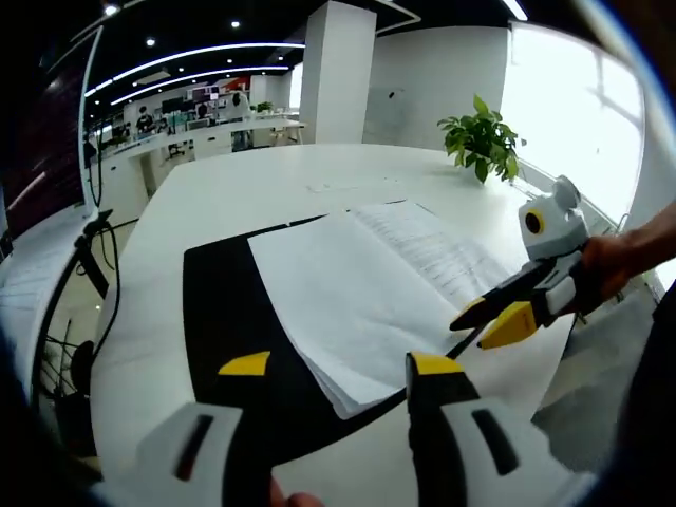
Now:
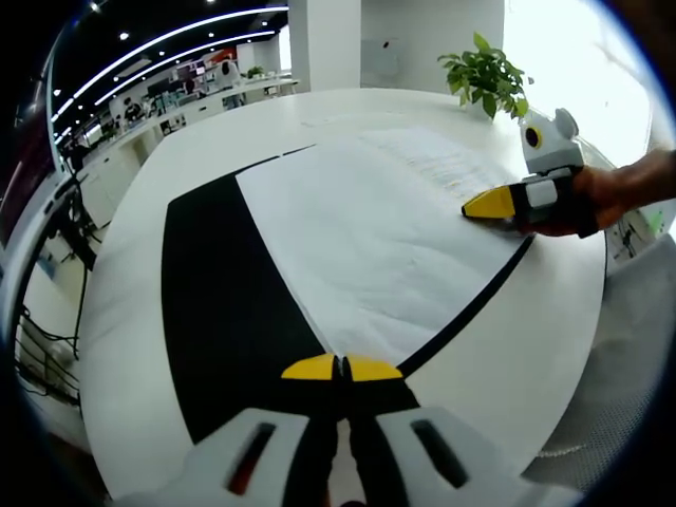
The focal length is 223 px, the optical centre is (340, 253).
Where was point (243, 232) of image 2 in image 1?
[257, 300]
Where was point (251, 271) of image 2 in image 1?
[266, 335]
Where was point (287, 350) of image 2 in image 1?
[294, 395]
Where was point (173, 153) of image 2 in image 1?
[185, 192]
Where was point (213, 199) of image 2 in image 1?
[229, 260]
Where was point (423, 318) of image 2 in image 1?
[387, 377]
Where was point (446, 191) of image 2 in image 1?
[424, 275]
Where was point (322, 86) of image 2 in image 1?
[327, 135]
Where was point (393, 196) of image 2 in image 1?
[379, 280]
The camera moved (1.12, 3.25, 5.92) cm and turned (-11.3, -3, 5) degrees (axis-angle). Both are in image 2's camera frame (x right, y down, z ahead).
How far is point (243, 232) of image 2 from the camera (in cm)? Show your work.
Match in image 1: (257, 300)
Lens distortion: too large to triangulate
Depth ≈ 19.7 cm
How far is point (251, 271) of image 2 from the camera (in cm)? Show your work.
Match in image 1: (266, 335)
Lens distortion: too large to triangulate
Depth ≈ 16.7 cm
